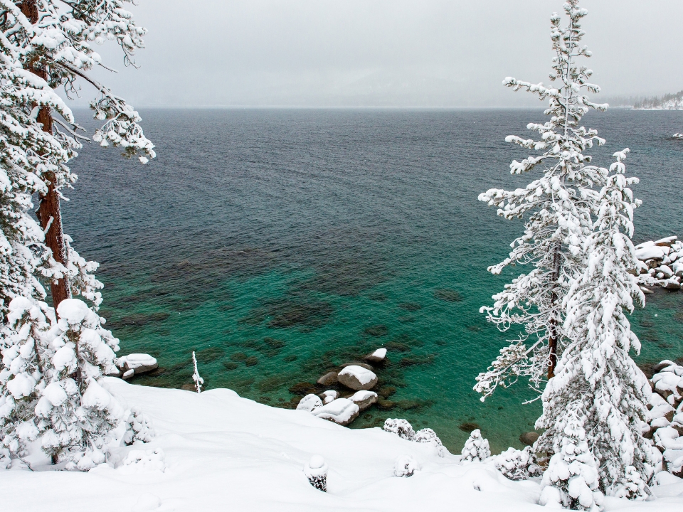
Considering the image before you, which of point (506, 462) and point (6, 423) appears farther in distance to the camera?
point (506, 462)

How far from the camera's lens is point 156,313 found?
134 ft

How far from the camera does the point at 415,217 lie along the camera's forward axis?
64.5m

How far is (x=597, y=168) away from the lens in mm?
16453

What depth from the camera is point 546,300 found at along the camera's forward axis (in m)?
17.6

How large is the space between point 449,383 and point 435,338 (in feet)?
17.8

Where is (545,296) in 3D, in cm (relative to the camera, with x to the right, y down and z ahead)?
(858, 172, 1761)

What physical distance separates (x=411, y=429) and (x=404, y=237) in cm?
3488

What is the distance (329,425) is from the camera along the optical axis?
23171mm

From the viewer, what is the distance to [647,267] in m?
44.4

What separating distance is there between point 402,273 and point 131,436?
3576 cm

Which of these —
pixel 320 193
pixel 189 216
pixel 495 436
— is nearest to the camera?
pixel 495 436

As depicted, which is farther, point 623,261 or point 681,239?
point 681,239

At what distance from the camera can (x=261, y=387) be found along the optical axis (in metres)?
31.7

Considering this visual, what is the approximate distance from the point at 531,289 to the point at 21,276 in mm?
18083

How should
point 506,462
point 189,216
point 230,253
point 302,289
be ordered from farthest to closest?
point 189,216 → point 230,253 → point 302,289 → point 506,462

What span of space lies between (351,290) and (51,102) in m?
33.6

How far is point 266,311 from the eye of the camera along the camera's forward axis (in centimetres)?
4107

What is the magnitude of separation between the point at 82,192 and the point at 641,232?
88.6 m

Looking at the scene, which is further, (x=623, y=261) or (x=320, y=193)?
(x=320, y=193)

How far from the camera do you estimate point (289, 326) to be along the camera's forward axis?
38816 millimetres

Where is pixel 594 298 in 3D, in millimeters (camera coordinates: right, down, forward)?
(7630, 1275, 12503)

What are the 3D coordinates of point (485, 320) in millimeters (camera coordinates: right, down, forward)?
(12605, 5602, 36942)
